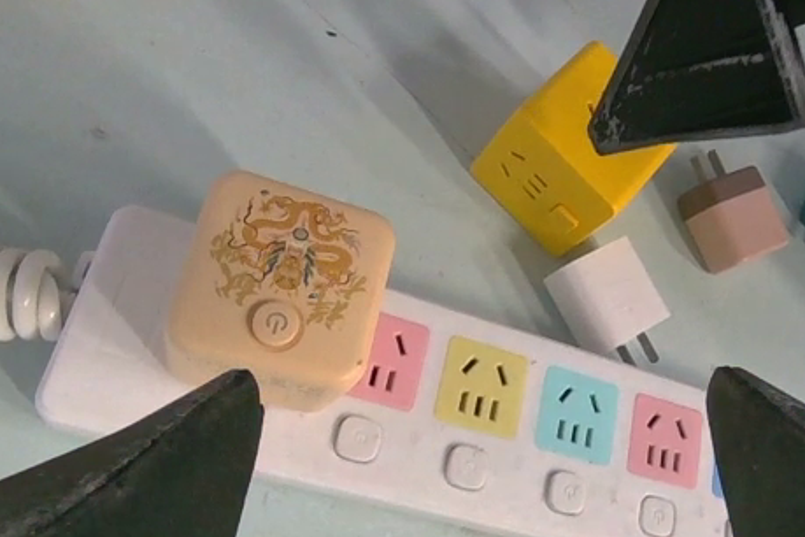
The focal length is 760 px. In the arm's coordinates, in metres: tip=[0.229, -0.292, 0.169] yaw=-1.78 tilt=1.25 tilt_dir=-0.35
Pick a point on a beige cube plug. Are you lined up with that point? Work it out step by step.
Beige cube plug: at (276, 302)
Going straight down, the gripper lands at: (352, 460)
Error right in the image ~ -0.035 m
Error up in the image ~ 0.035 m
Image right, in the arm's axes = (cos(yaw), sin(yaw)) = (cos(-1.78), sin(-1.78)) = (-0.208, -0.978)
Image up, in the arm's axes = (-sin(yaw), cos(yaw)) = (0.978, -0.208)
Move = error right * image right + error up * image up = -0.035 * (-0.208, -0.978) + 0.035 * (0.978, -0.208) = (0.042, 0.027) m
New position = tip + move = (0.229, -0.292) + (0.042, 0.027) = (0.271, -0.265) m
Length of the move = sqrt(0.042**2 + 0.027**2) = 0.050 m
Lined up (within 0.02 m)? 0.050 >= 0.02, so no
